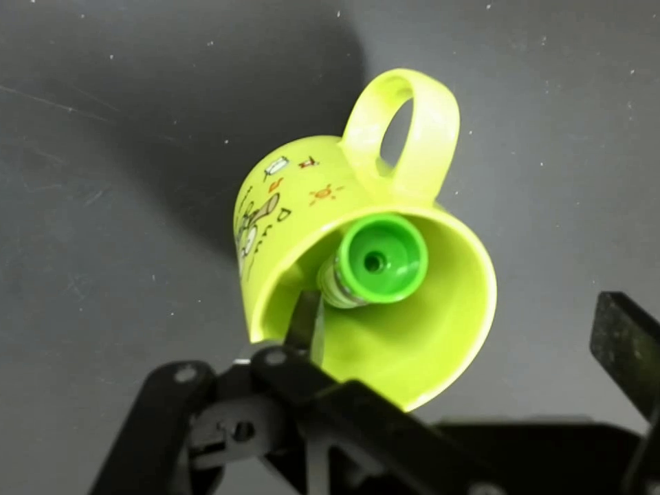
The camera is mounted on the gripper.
(1) What distance separates the green-ended glue stick near <399, 271> from the camera? A rough figure will do. Use a full sentence.
Solution: From where the picture was taken, the green-ended glue stick near <399, 271> is about 6 inches away.
(2) Which would the camera see as farther away: the spot at pixel <658, 233> or the spot at pixel <143, 302>? Use a full sentence.
Solution: Between the spot at pixel <658, 233> and the spot at pixel <143, 302>, the object deeper in the scene is the spot at pixel <658, 233>.
(3) what depth is the spot at pixel <324, 113> at
A rough figure will do. Use a full sentence.
Solution: From the lens, the spot at pixel <324, 113> is about 9 inches away.
(4) farther from camera: the spot at pixel <449, 376> or the spot at pixel <184, 415>? Use a full sentence.
Solution: Of the spot at pixel <449, 376> and the spot at pixel <184, 415>, the camera is farther from the spot at pixel <449, 376>.
(5) what's the real distance the green-ended glue stick near <399, 271> to the spot at pixel <14, 36>
A rough figure will do. Use a full sentence.
Solution: The actual distance between the green-ended glue stick near <399, 271> and the spot at pixel <14, 36> is close to 6 inches.
(6) Checking: how far is the spot at pixel <14, 36> from my camera right now? A rough figure will do. Use a full sentence.
Solution: The z-distance from the camera to the spot at pixel <14, 36> is 8 inches.
(7) What's the distance from my viewpoint to the spot at pixel <392, 185>? A rough figure will do. Use a full sentence.
Solution: The camera sees the spot at pixel <392, 185> at a depth of 6 inches.
